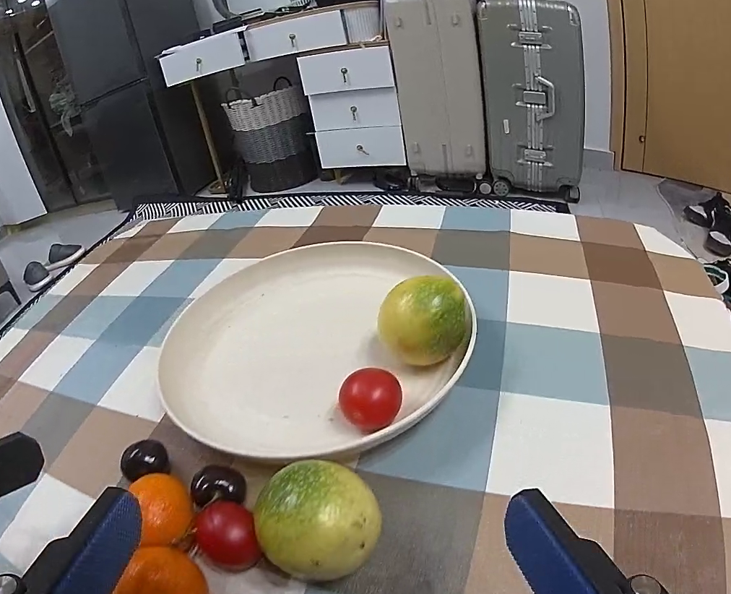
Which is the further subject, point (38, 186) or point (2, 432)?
point (38, 186)

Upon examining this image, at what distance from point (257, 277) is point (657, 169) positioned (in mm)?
2512

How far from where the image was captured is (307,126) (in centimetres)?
212.4

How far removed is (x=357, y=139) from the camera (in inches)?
76.98

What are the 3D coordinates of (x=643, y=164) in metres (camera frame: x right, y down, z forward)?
(1.550, -0.799, 2.052)

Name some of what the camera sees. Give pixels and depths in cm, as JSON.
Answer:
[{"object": "plate", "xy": [259, 348], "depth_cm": 34.4}]

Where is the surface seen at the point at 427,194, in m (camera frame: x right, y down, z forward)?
(0.278, -0.464, 1.939)

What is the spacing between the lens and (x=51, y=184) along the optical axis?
2678 millimetres

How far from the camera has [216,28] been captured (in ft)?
5.894

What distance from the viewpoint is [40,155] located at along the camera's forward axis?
2528 mm

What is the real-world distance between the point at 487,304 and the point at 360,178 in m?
1.911

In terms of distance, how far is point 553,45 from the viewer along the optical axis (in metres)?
1.384

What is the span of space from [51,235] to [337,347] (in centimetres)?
313.2

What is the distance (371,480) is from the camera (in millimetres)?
239

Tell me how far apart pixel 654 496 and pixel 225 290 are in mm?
366

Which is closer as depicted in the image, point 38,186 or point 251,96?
point 251,96

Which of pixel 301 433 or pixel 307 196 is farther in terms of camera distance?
pixel 307 196

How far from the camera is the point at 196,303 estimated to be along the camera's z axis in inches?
14.13
